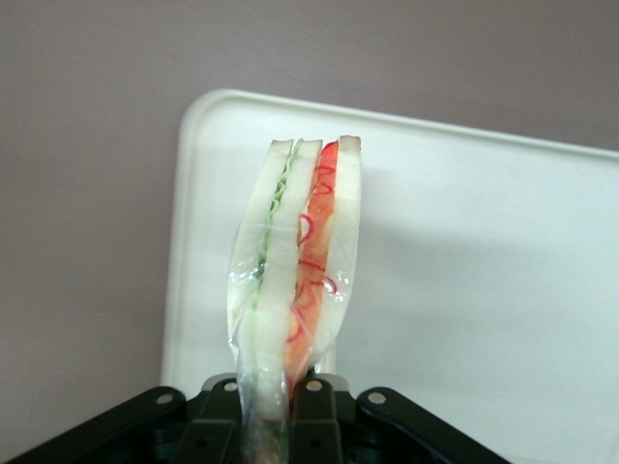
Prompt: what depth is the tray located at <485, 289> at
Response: approximately 0.283m

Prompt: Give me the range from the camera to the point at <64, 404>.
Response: approximately 0.319m

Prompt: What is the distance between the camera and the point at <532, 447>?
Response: approximately 0.309m

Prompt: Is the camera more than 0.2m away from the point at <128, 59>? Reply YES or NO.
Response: YES

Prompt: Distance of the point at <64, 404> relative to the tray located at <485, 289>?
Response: approximately 0.360m

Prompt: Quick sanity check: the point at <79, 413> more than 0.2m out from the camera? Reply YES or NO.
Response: YES

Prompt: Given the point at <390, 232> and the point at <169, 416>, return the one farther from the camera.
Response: the point at <390, 232>

